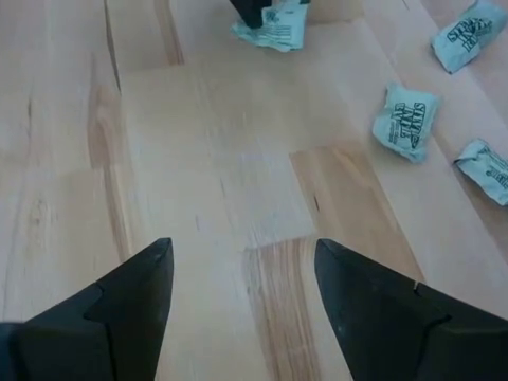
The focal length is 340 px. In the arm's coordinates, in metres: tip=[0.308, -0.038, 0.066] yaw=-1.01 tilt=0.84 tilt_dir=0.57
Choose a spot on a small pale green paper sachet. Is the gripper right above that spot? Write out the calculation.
Small pale green paper sachet: at (506, 184)
Spot straight below the gripper: (237, 294)
Gap right in the image ≈ 0.141 m
Gap up in the image ≈ 0.054 m
Image right, in the arm's axes = (cos(yaw), sin(yaw)) = (cos(-1.01), sin(-1.01)) = (0.532, -0.847)
Image up, in the arm's axes = (-sin(yaw), cos(yaw)) = (0.847, 0.532)
Move = gap right · image right + gap up · image up = 0.141 · (0.532, -0.847) + 0.054 · (0.847, 0.532) = (0.121, -0.091) m
Goal = tip + move = (0.308, -0.038) + (0.121, -0.091) = (0.429, -0.129) m
Distance to move = √(0.121² + (-0.091)²) = 0.151 m
Lined up (within 0.02 m)? 0.151 ≥ 0.02, so no
